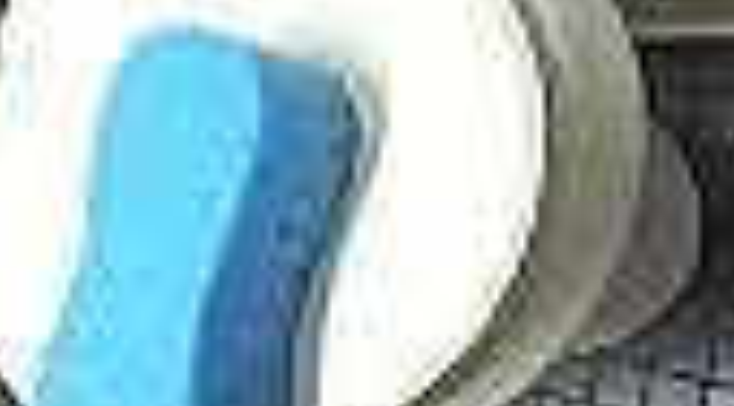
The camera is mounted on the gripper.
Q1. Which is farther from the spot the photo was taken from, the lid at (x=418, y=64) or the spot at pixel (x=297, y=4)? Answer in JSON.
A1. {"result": "spot at pixel (x=297, y=4)"}

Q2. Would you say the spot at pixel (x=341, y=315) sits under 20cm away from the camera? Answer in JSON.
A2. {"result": false}

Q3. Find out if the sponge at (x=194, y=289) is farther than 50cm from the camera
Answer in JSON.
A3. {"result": false}

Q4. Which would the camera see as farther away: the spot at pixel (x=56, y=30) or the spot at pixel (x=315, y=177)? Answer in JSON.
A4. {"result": "spot at pixel (x=56, y=30)"}

